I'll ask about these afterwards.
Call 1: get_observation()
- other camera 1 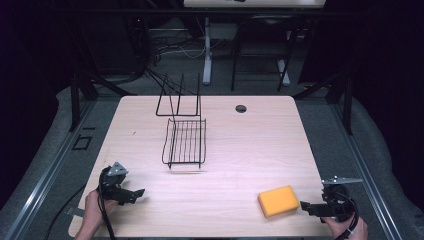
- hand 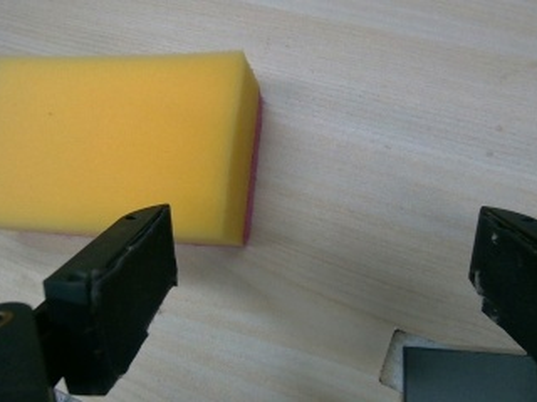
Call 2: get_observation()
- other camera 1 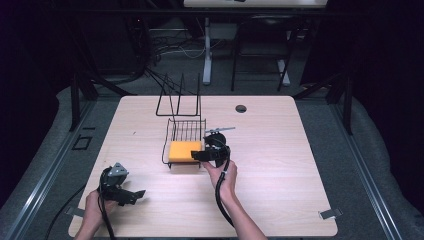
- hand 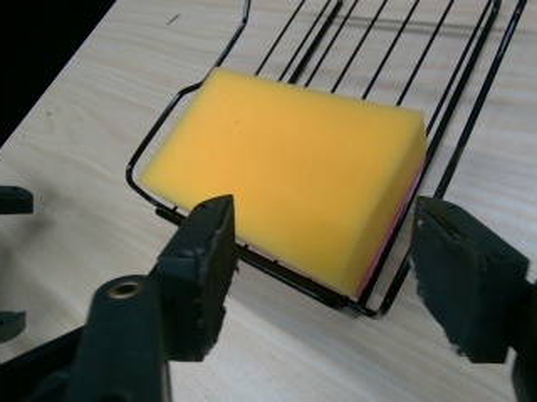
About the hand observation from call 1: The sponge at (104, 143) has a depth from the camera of 13.7 centimeters.
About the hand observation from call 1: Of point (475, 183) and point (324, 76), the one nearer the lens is point (475, 183).
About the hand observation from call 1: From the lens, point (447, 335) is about 12.8 centimeters away.
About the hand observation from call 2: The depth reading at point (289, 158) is 14.3 centimeters.
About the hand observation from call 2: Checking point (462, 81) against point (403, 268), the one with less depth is point (403, 268).
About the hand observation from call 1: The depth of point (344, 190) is 14.7 centimeters.
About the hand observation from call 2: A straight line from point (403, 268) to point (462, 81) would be 11.1 centimeters long.
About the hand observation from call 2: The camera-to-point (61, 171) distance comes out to 31.9 centimeters.
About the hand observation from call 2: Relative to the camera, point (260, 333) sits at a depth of 18.8 centimeters.
